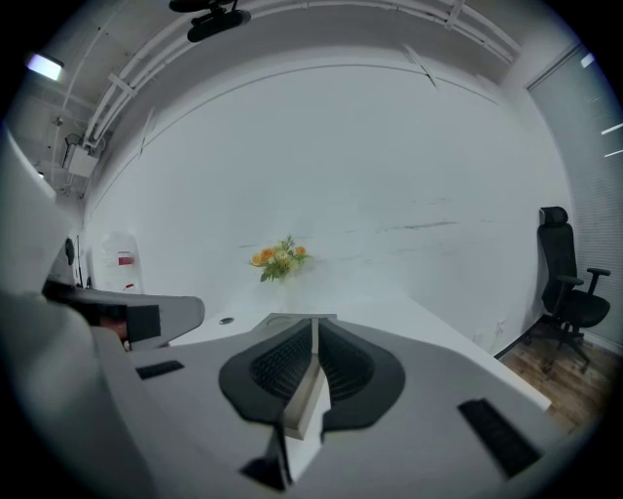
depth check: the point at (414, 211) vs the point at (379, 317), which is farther the point at (414, 211)
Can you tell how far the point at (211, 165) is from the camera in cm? about 62 centimeters
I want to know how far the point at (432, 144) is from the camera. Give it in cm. about 52 centimeters
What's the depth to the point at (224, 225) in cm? about 61 centimeters
